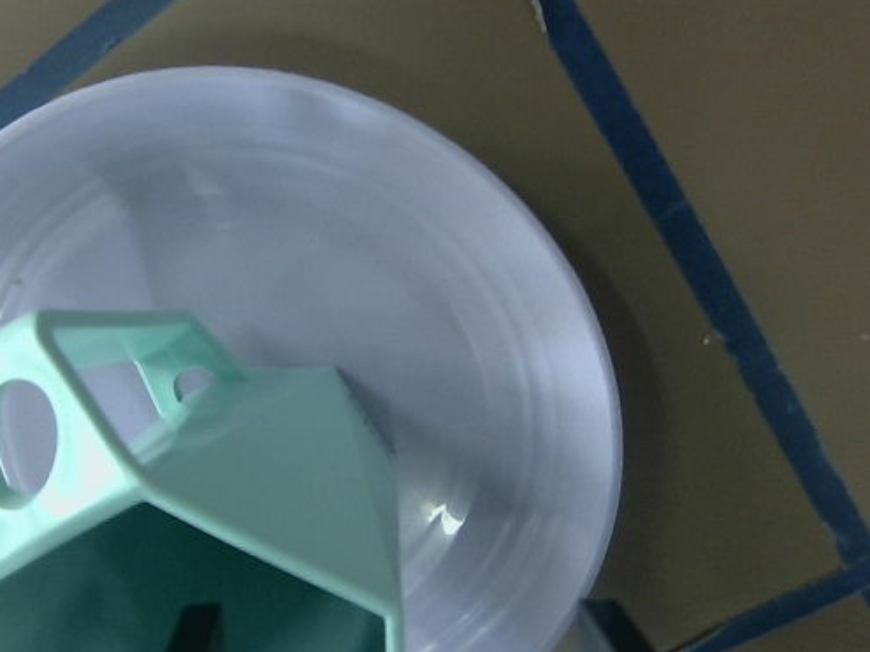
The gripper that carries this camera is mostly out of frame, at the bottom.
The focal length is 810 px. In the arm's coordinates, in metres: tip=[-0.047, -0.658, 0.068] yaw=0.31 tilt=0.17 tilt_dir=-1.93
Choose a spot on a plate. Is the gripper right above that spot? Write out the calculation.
Plate: at (278, 204)
Where the gripper would land: (398, 639)
Gap right in the image ≈ -0.033 m
Gap up in the image ≈ 0.080 m
Image right, in the arm's axes = (cos(yaw), sin(yaw)) = (cos(0.31), sin(0.31)) = (0.952, 0.305)
Image up, in the arm's axes = (-sin(yaw), cos(yaw)) = (-0.305, 0.952)
Move = gap right * image right + gap up * image up = -0.033 * (0.952, 0.305) + 0.080 * (-0.305, 0.952) = (-0.056, 0.066) m
New position = tip + move = (-0.047, -0.658) + (-0.056, 0.066) = (-0.103, -0.592) m
Distance to move = sqrt((-0.056)^2 + 0.066^2) = 0.087 m
Lined up (within 0.02 m)? 0.087 >= 0.02, so no
